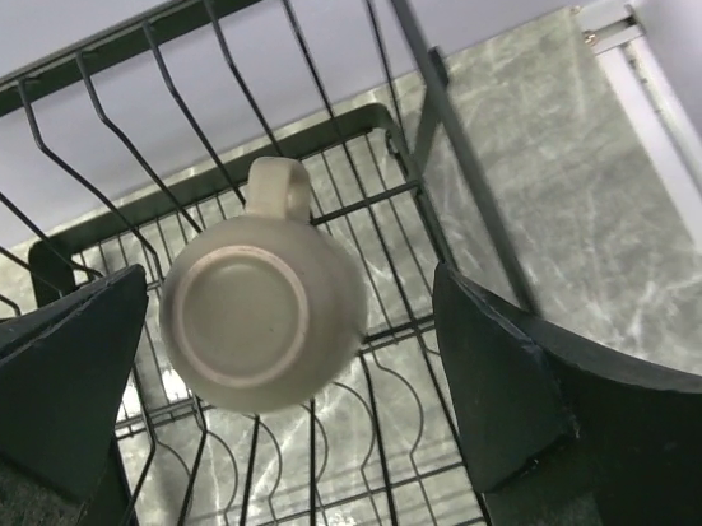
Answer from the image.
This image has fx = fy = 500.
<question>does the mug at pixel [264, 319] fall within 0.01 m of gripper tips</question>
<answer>No</answer>
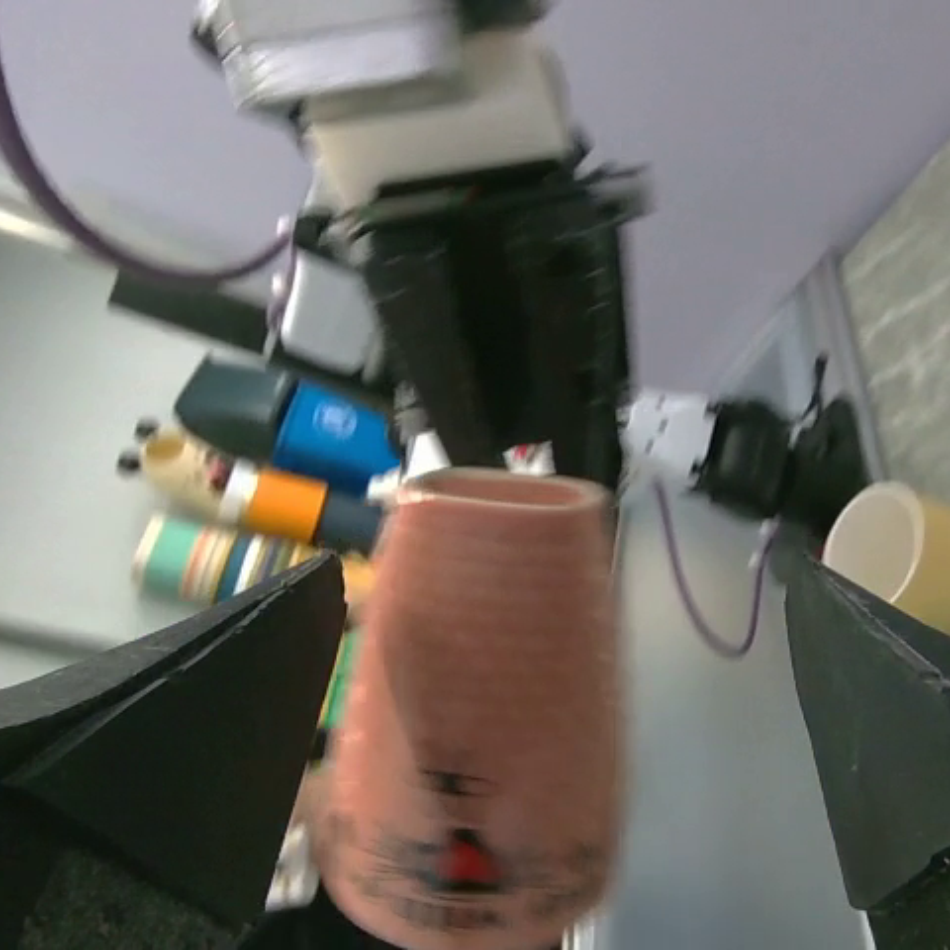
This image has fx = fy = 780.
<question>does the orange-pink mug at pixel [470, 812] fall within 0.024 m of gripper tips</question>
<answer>No</answer>
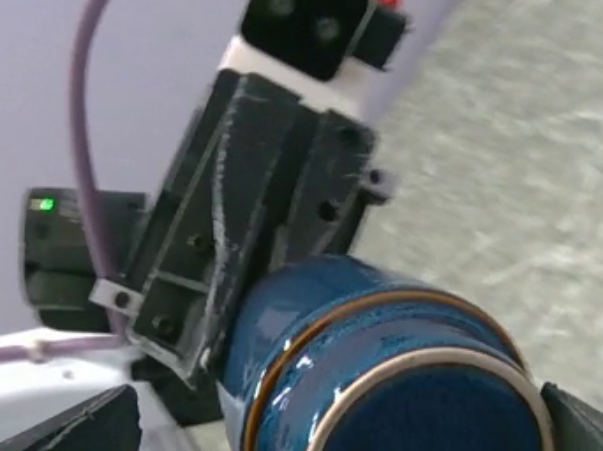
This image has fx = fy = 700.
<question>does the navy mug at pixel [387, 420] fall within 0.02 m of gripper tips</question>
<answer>No</answer>
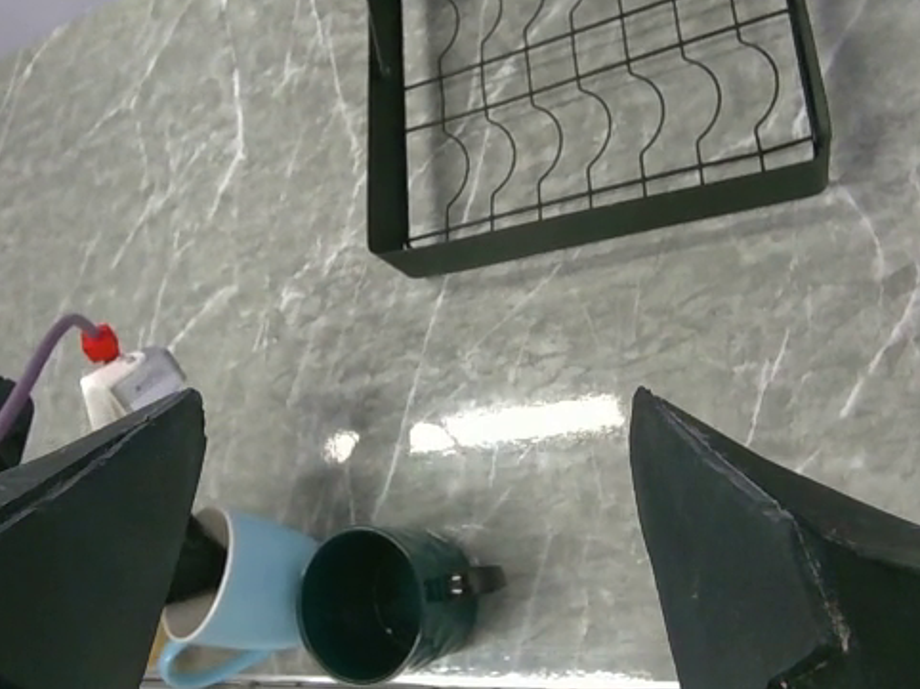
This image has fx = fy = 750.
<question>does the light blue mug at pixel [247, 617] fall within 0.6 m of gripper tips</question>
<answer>Yes</answer>
